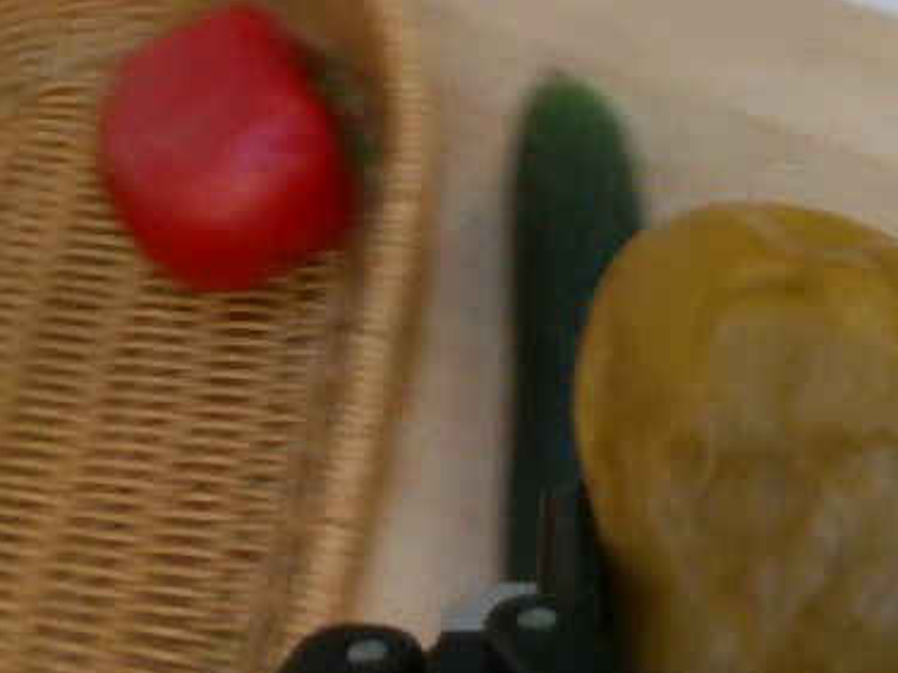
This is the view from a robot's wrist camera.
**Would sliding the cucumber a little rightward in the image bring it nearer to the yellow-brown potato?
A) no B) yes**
B

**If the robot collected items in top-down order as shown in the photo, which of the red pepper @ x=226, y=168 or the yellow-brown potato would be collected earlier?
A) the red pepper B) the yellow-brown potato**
A

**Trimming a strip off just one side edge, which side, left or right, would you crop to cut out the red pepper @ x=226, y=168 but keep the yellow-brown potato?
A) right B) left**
B

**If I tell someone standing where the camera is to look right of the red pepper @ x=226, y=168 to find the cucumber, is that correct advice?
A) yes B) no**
A

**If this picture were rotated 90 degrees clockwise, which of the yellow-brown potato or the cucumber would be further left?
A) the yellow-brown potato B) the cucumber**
A

